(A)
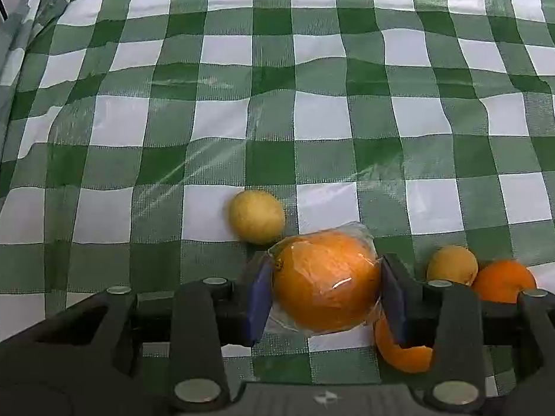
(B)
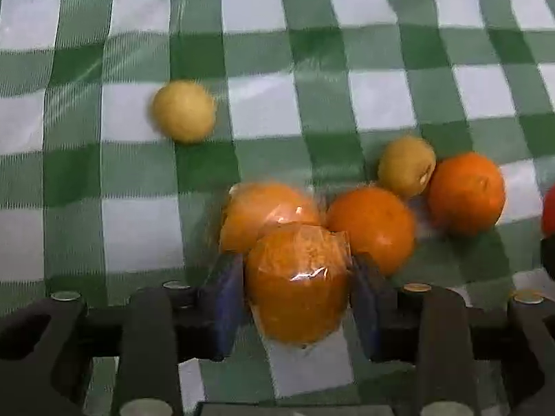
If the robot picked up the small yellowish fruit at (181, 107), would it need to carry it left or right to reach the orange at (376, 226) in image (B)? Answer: Right.
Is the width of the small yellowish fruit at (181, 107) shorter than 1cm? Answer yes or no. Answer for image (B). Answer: No.
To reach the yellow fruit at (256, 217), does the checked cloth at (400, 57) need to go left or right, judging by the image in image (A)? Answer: Left.
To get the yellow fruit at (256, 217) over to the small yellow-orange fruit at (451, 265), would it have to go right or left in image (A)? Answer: Right.
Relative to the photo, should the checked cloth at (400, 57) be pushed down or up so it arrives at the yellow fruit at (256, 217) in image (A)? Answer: Down.
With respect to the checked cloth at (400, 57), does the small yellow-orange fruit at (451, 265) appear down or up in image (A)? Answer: Down.
